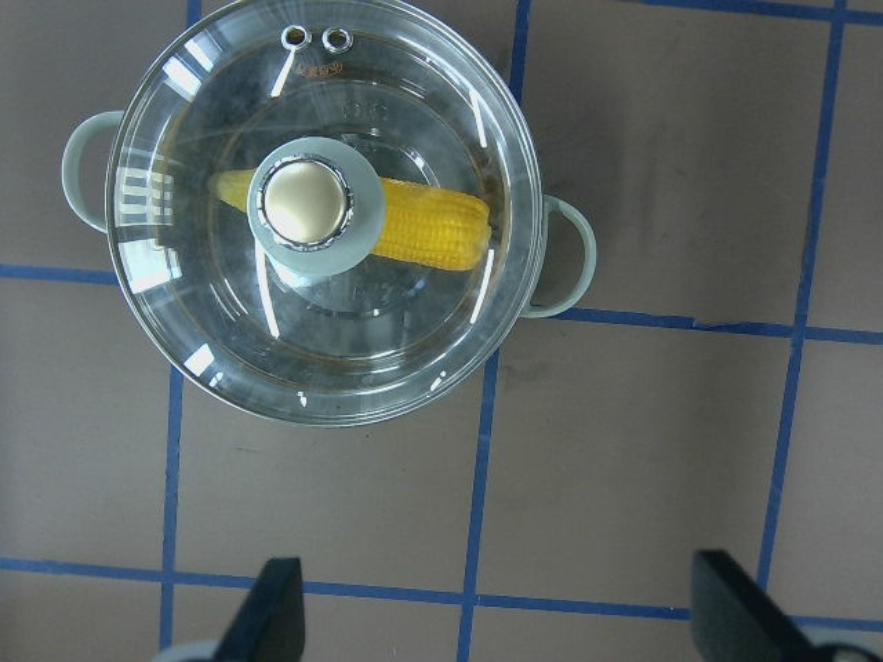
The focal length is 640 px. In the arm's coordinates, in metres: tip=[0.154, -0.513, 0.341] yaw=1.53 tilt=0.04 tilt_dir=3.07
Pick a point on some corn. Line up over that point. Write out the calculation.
Corn: pixel (436, 228)
Going straight down, the gripper lands at: (461, 382)
Offset right in the picture ≈ -0.016 m
Offset up in the picture ≈ 0.109 m
Picture right, in the arm's axes = (cos(yaw), sin(yaw)) = (cos(1.53), sin(1.53)) = (0.041, 0.999)
Picture up, in the arm's axes = (-sin(yaw), cos(yaw)) = (-0.999, 0.041)
Move = offset right × picture right + offset up × picture up = -0.016 × (0.041, 0.999) + 0.109 × (-0.999, 0.041) = (-0.110, -0.012) m
Goal = tip + move = (0.154, -0.513) + (-0.110, -0.012) = (0.044, -0.525) m
Length of the move = √((-0.110)² + (-0.012)²) = 0.111 m
Lined up before the move (within 0.02 m)? 0.111 ≥ 0.02, so no
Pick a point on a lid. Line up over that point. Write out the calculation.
Lid: pixel (326, 233)
Going straight down, the gripper lands at: (461, 382)
Offset right in the picture ≈ -0.066 m
Offset up in the picture ≈ 0.097 m
Picture right, in the arm's axes = (cos(yaw), sin(yaw)) = (cos(1.53), sin(1.53)) = (0.041, 0.999)
Picture up, in the arm's axes = (-sin(yaw), cos(yaw)) = (-0.999, 0.041)
Move = offset right × picture right + offset up × picture up = -0.066 × (0.041, 0.999) + 0.097 × (-0.999, 0.041) = (-0.100, -0.062) m
Goal = tip + move = (0.154, -0.513) + (-0.100, -0.062) = (0.054, -0.575) m
Length of the move = √((-0.100)² + (-0.062)²) = 0.118 m
Lined up before the move (within 0.02 m)? 0.118 ≥ 0.02, so no
